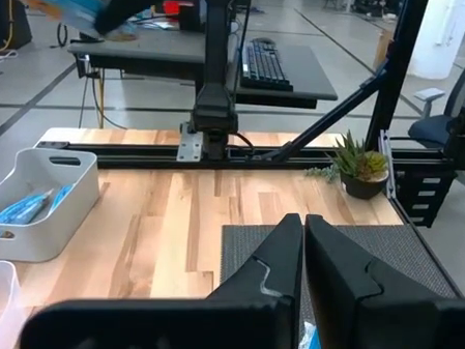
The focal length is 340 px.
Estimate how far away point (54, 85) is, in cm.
308.9
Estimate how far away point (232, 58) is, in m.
1.01
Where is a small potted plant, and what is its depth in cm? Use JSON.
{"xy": [362, 167], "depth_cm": 67.3}
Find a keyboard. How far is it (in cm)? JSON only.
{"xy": [263, 74], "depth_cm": 104.9}
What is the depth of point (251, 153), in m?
0.78
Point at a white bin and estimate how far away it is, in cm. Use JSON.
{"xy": [37, 240], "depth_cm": 46.9}
